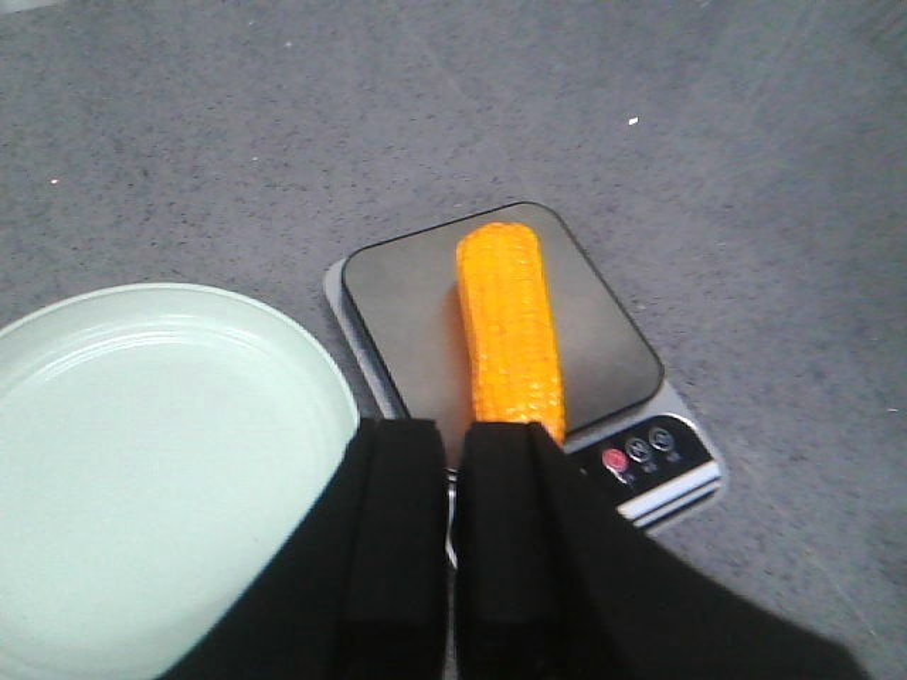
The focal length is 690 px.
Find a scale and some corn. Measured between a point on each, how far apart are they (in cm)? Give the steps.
Scale: at (638, 439), depth: about 35.4 cm
Corn: at (517, 386), depth: about 30.6 cm
Offset across the image: about 7.3 cm
Depth offset = 35.4 - 30.6 = 4.8 cm
Distance = sqrt(offset across the image^2 + depth offset^2) = sqrt(7.3^2 + 4.8^2) = 8.7 cm
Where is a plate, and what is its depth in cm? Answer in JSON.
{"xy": [177, 424], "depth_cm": 33.9}
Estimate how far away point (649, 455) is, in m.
0.351
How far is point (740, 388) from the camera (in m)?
0.402
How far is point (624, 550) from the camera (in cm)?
7.6
